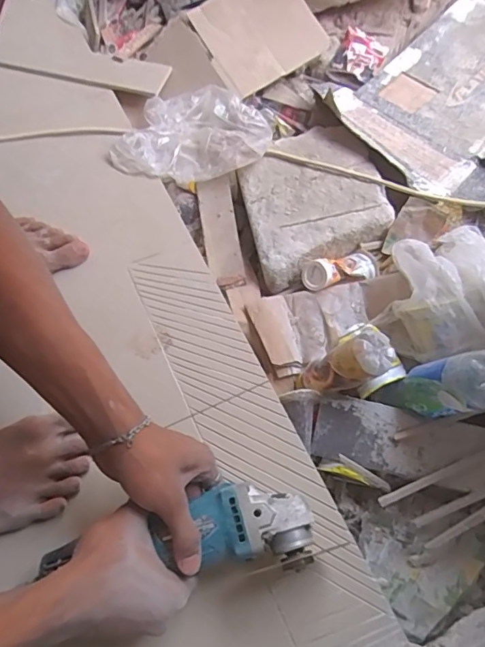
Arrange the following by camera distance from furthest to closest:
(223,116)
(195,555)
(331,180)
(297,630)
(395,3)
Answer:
(395,3) > (223,116) > (331,180) > (297,630) > (195,555)

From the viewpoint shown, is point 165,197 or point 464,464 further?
point 165,197

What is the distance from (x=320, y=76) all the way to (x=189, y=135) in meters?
0.286

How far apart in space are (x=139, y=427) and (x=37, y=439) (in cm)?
17.4

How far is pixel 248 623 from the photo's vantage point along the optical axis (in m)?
0.467

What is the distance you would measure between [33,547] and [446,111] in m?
0.878

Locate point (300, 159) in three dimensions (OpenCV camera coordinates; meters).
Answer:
(0.089, -0.252, 0.752)

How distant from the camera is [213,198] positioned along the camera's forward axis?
2.492ft

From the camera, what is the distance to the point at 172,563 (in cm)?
42.8

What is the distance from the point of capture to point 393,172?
2.356ft

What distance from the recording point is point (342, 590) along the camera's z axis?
1.582ft

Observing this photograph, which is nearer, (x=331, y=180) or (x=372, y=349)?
(x=372, y=349)

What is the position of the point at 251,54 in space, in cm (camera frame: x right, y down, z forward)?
(1.6, -46.9, 85.4)

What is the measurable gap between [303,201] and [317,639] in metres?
0.543

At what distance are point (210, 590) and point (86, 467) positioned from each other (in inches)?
7.13

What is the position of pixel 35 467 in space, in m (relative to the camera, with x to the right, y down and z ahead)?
(-0.219, 0.152, 0.516)

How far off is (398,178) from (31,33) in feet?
2.414

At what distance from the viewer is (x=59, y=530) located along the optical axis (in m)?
0.510

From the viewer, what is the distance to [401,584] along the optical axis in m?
0.540

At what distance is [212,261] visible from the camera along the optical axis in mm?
722

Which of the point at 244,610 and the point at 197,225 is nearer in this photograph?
the point at 244,610

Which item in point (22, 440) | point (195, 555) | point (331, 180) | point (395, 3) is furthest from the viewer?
point (395, 3)

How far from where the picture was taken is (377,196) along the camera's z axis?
706mm
